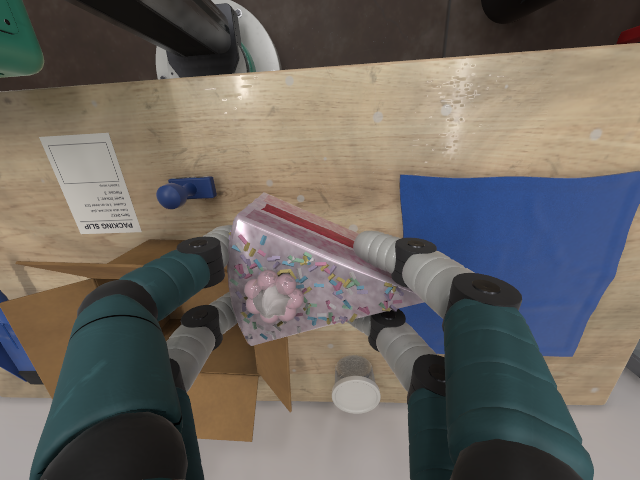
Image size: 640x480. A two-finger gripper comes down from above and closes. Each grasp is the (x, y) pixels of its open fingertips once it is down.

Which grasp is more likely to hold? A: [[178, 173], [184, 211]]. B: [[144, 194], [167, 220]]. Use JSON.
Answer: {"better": "A", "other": "misses"}

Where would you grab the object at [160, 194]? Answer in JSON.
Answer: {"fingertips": [[174, 172], [183, 211]]}

